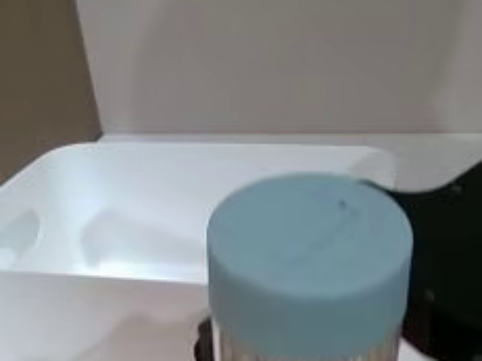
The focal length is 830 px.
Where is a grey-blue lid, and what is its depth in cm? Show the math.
Location: (288, 293)
Opposite edges: (209, 267), (407, 267)
Apparent size = 407 - 209 = 198 px
Actual size ≈ 4.6 cm
Distance from the camera = focal length × actual size / apparent size = 830 × 4.6 / 198 = 19.3 cm
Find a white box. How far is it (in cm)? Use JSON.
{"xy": [115, 243], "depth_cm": 71.5}
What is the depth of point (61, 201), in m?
0.690
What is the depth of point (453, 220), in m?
0.257
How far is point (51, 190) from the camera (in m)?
0.681
